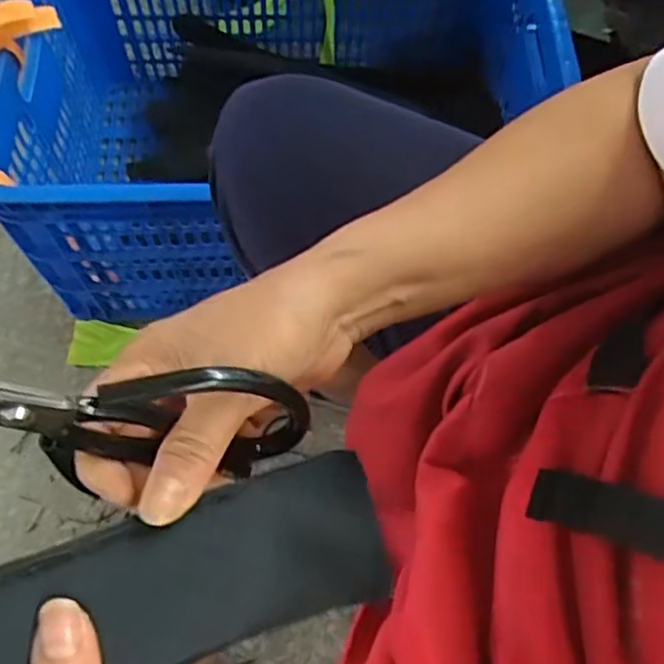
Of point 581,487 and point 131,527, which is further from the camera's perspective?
point 581,487

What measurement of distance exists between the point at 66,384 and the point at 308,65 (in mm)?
538

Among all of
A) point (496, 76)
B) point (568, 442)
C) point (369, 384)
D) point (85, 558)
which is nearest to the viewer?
point (85, 558)

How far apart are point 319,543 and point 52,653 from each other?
0.105 m

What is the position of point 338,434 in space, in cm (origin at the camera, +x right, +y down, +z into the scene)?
(0.7, 12.7, 86.6)

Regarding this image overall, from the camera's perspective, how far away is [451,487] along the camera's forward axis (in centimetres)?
40.0

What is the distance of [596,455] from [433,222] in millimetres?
131

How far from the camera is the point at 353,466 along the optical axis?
0.289m

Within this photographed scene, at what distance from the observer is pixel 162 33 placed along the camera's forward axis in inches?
35.58

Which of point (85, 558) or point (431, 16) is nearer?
point (85, 558)

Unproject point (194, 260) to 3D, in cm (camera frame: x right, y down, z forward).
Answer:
(-15.3, -8.0, 75.1)

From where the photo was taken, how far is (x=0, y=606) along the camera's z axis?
23.1cm

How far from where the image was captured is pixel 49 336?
857 millimetres

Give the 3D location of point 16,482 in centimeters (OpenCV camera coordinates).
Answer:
(-37.2, 17.7, 80.3)

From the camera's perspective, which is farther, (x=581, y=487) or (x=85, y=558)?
(x=581, y=487)

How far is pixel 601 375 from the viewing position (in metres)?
0.346

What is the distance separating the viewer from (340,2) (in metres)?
0.881

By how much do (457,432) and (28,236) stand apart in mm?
499

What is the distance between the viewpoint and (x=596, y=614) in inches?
11.51

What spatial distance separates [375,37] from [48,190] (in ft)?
1.795

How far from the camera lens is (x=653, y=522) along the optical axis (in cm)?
27.9

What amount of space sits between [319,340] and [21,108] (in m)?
0.560

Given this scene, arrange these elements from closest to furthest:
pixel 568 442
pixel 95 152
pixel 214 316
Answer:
pixel 214 316 → pixel 568 442 → pixel 95 152
